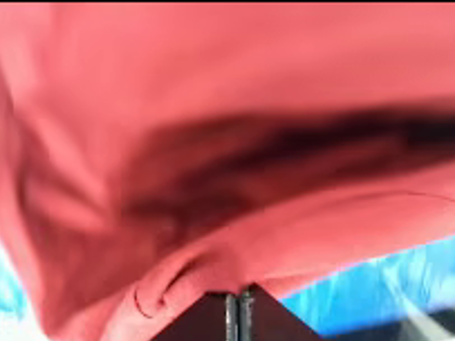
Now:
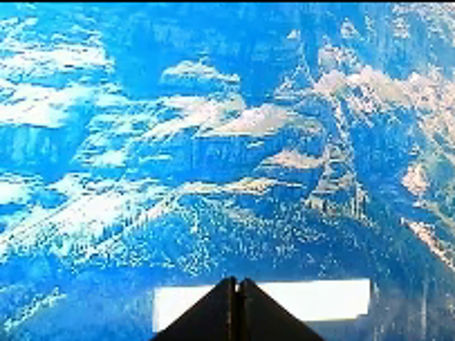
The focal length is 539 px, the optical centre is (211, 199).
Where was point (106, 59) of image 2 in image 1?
out of view
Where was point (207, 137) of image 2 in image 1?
out of view
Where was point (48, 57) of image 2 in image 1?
out of view
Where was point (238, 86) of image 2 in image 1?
out of view
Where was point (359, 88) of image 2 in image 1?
out of view
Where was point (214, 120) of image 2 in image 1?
out of view
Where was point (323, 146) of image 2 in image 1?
out of view
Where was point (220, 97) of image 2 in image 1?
out of view
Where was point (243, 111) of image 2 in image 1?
out of view
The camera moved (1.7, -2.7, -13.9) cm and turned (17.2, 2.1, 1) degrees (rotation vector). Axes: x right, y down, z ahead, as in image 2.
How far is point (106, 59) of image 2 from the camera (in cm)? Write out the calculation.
Same point in image 1: out of view, so can't triangulate
Estimated depth: about 47.4 cm
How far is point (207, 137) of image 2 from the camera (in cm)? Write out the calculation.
Same point in image 1: out of view, so can't triangulate
Estimated depth: about 52.4 cm
